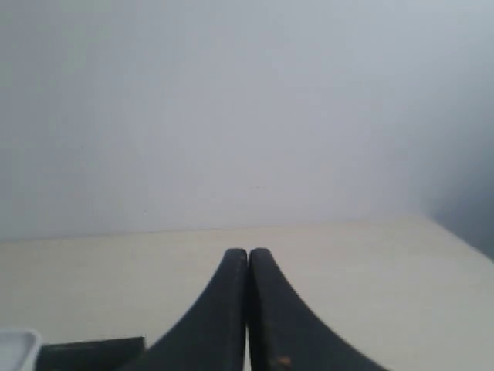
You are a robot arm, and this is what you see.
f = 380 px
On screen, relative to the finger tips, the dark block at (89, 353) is lower.
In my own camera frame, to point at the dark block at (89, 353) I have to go down.
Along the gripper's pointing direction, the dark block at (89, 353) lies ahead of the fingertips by 16.8 cm.
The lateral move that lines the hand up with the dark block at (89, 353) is 14.1 cm to the left.
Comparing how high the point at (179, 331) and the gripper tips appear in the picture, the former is lower.
